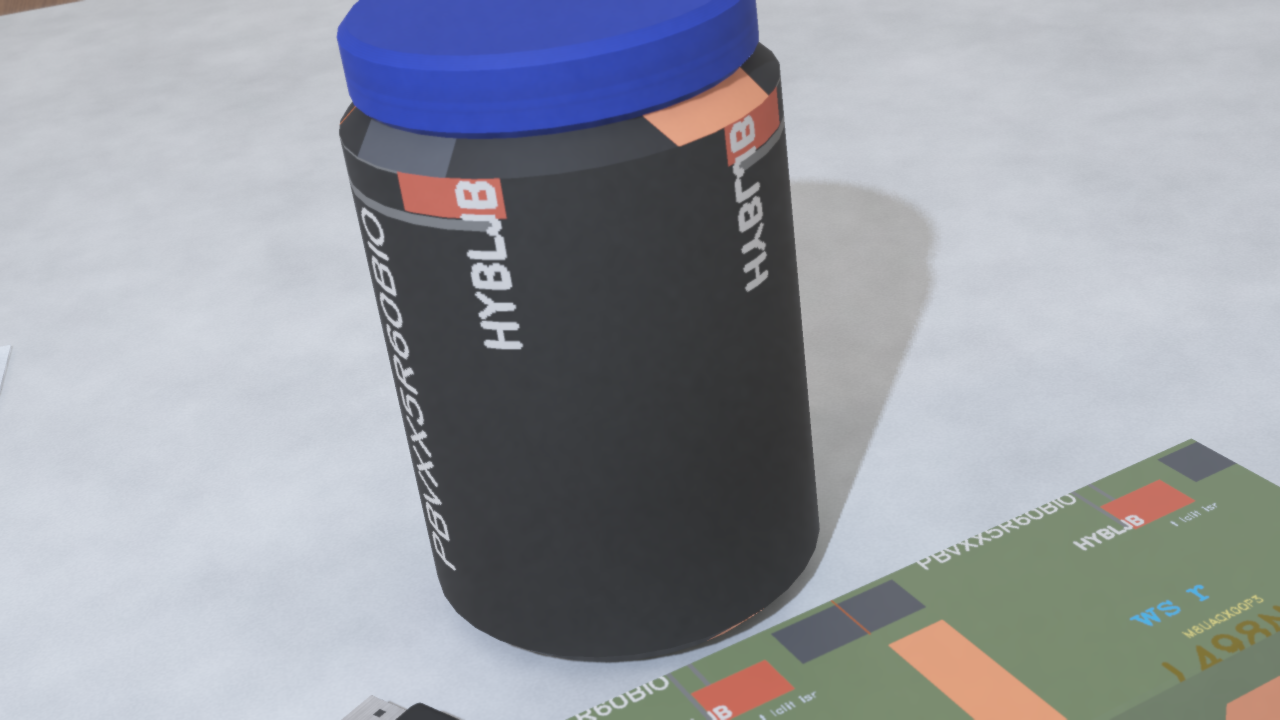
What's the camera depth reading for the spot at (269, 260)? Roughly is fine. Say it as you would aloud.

fifty-four centimetres

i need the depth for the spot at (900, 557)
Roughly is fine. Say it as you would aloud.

thirty-five centimetres

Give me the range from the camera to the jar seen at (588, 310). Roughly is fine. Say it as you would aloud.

twenty-nine centimetres

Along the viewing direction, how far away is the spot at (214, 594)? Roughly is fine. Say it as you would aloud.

thirty-seven centimetres

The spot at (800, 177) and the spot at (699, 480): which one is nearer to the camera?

the spot at (699, 480)

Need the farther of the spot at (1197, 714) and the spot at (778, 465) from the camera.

the spot at (778, 465)

